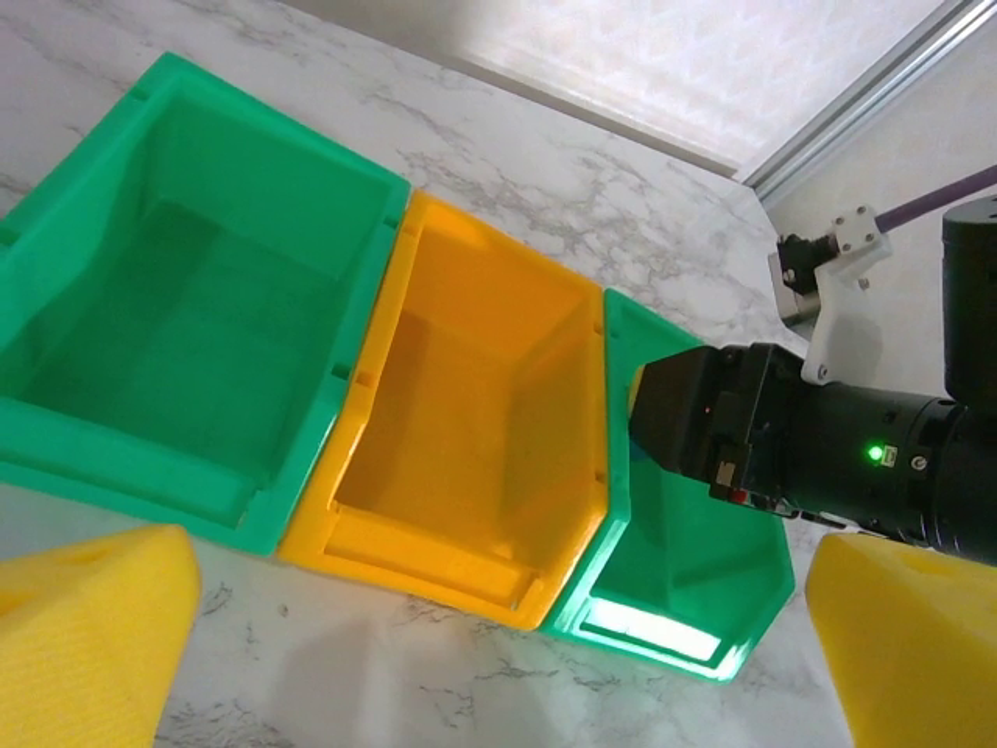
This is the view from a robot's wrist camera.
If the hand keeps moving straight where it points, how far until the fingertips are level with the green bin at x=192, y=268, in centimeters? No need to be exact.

22 cm

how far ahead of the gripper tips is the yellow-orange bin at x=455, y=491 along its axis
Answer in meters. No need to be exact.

0.18 m

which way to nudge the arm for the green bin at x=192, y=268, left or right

left

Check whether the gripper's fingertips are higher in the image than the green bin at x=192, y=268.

no

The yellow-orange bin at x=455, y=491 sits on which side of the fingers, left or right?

left

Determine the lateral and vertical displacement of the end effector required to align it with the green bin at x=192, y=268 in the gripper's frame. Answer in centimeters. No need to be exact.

left: 16 cm; down: 3 cm

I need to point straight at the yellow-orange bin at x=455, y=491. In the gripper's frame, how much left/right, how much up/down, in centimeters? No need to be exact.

left: 3 cm; down: 14 cm

